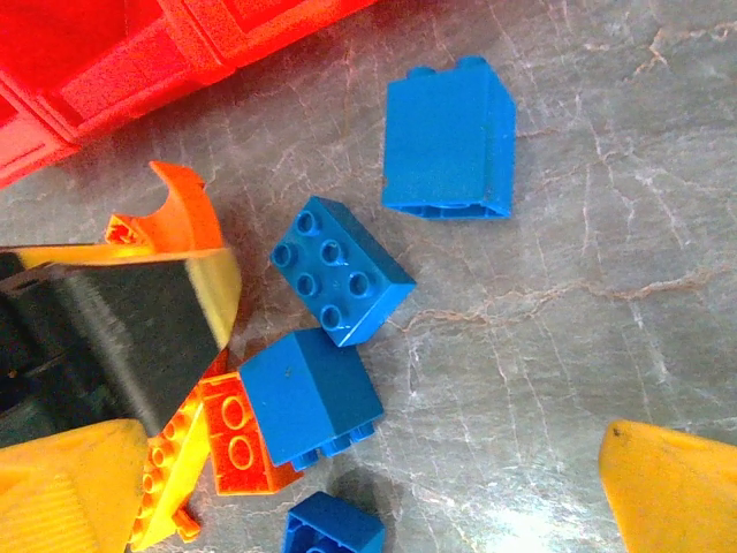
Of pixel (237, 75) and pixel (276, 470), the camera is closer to pixel (276, 470).
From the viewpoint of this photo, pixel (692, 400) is 4.8 inches away.
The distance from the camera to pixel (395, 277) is 6.1 inches.
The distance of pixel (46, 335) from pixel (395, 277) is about 4.1 inches.
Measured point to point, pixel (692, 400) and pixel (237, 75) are 8.7 inches apart.
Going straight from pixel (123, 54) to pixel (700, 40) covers 8.2 inches.
